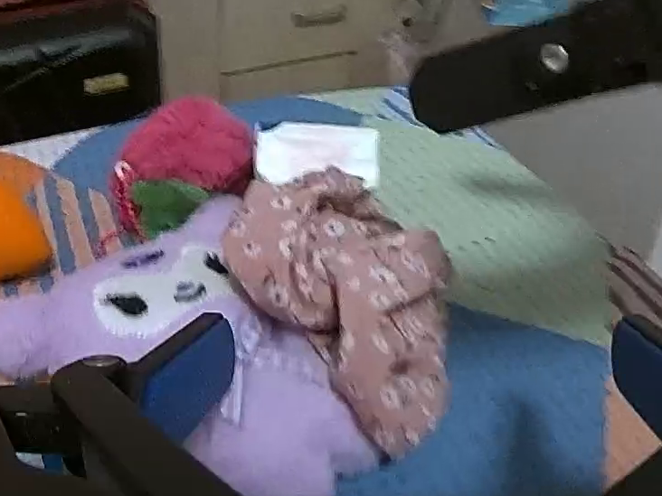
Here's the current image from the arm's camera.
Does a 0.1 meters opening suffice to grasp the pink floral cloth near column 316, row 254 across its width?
Yep
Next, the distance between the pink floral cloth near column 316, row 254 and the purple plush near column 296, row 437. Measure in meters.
0.050 meters
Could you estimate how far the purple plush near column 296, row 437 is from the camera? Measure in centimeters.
15.5 centimeters
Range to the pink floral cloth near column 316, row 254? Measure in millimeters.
181 millimeters
